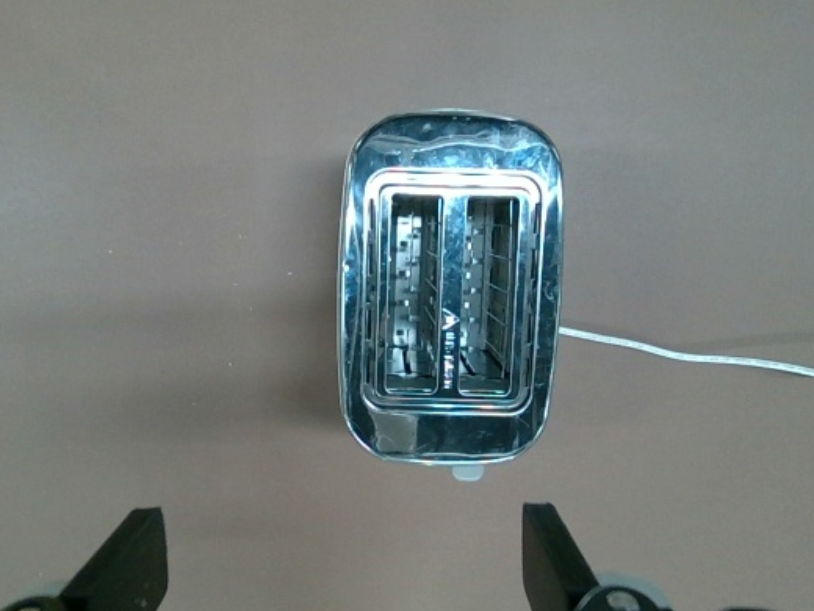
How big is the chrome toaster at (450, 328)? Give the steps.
Physical size ≈ 24.5 cm
Endpoints: (450, 112), (450, 462)
Apparent size = 462 − 112 = 350 px
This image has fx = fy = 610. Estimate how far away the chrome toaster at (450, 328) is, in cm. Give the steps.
Depth = focal length × physical size / apparent size = 610 × 24.5 / 350 = 42.7 cm
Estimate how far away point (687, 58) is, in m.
0.569
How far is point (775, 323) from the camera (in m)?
0.597
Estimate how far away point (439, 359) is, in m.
0.429
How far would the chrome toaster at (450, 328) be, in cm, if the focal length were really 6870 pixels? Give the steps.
Depth = focal length × physical size / apparent size = 6870 × 24.5 / 350 = 480.9 cm
